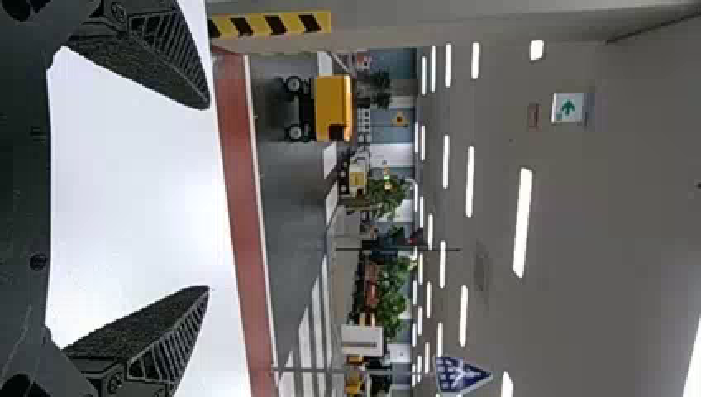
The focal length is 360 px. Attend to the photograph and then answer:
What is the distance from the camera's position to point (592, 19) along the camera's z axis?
194.1 centimetres

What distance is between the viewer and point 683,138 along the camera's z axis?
1938 millimetres

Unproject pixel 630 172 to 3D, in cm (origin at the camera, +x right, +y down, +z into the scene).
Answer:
(185.5, -16.0, 234.7)

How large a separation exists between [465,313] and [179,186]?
7.485m

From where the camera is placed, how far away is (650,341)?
221.4cm

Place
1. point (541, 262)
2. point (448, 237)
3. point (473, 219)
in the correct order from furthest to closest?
point (448, 237), point (473, 219), point (541, 262)

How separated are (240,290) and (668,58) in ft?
10.253

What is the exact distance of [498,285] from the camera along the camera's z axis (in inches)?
201.22

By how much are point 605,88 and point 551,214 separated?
4.274ft

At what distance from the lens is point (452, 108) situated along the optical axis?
8.070 metres

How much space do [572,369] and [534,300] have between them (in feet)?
2.777

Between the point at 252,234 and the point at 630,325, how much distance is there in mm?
2827

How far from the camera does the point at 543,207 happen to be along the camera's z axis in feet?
11.954

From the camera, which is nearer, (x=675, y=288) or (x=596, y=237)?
(x=675, y=288)

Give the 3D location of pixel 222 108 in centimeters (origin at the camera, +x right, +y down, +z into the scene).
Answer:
(-87.3, -60.4, 243.1)

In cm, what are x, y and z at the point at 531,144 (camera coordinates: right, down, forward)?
(196.8, -57.0, 388.0)

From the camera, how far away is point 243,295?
279.7 cm

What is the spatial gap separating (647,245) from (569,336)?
134.0 centimetres

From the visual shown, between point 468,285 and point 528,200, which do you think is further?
point 468,285

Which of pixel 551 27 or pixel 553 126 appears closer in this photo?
pixel 551 27

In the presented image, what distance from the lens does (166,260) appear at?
17.40 inches

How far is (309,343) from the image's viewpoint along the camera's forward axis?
524.4 cm

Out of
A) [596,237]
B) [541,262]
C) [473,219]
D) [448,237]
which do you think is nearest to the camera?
[596,237]
